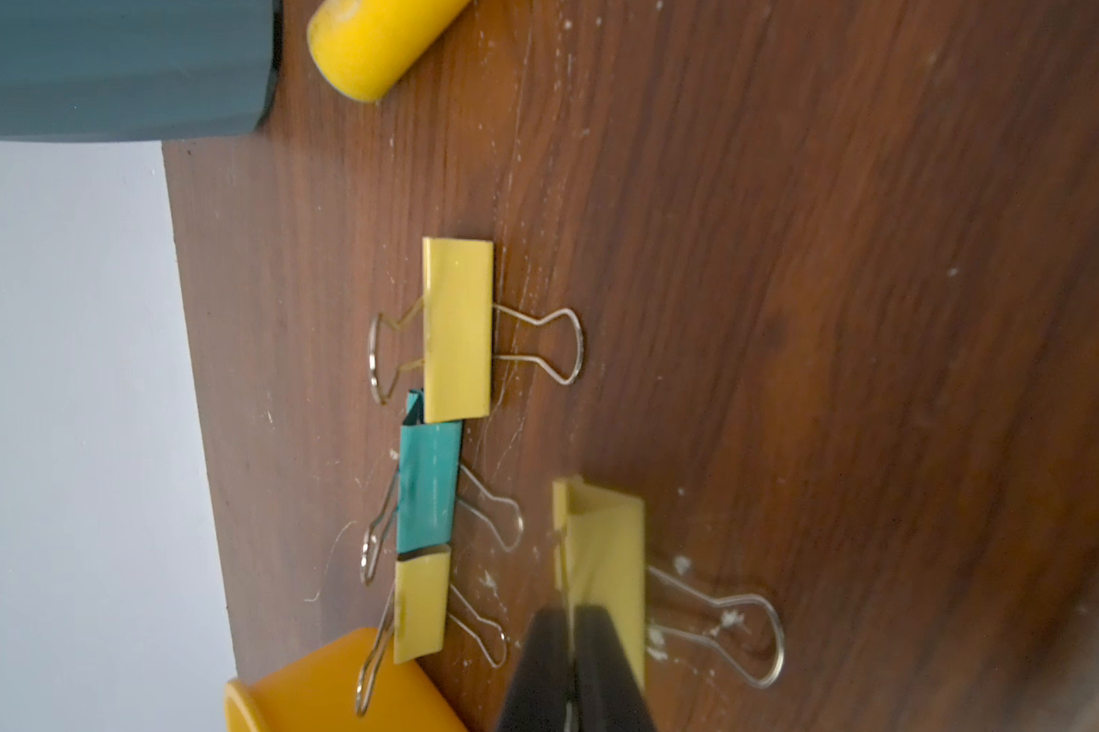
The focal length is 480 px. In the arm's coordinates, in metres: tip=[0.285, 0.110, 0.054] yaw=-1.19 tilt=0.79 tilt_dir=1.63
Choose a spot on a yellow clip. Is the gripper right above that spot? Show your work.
Yellow clip: at (609, 548)
Going straight down, the gripper lands at: (652, 552)
Offset right in the image ≈ -0.007 m
Offset up in the image ≈ 0.002 m
Image right, in the arm's axes = (cos(yaw), sin(yaw)) = (cos(-1.19), sin(-1.19)) = (0.372, -0.928)
Image up, in the arm's axes = (-sin(yaw), cos(yaw)) = (0.928, 0.372)
Move = offset right × image right + offset up × image up = -0.007 × (0.372, -0.928) + 0.002 × (0.928, 0.372) = (-0.001, 0.007) m
New position = tip + move = (0.285, 0.110) + (-0.001, 0.007) = (0.284, 0.117) m
Distance to move = √((-0.001)² + 0.007²) = 0.007 m
Lined up (within 0.02 m)? 0.007 < 0.02, so yes
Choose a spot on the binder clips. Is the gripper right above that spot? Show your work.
Binder clips: at (457, 328)
Going straight down, the gripper lands at: (652, 552)
Offset right in the image ≈ -0.060 m
Offset up in the image ≈ 0.049 m
Image right, in the arm's axes = (cos(yaw), sin(yaw)) = (cos(-1.19), sin(-1.19)) = (0.372, -0.928)
Image up, in the arm's axes = (-sin(yaw), cos(yaw)) = (0.928, 0.372)
Move = offset right × image right + offset up × image up = -0.060 × (0.372, -0.928) + 0.049 × (0.928, 0.372) = (0.023, 0.074) m
New position = tip + move = (0.285, 0.110) + (0.023, 0.074) = (0.308, 0.184) m
Distance to move = √(0.023² + 0.074²) = 0.077 m
Lined up (within 0.02 m)? 0.077 ≥ 0.02, so no
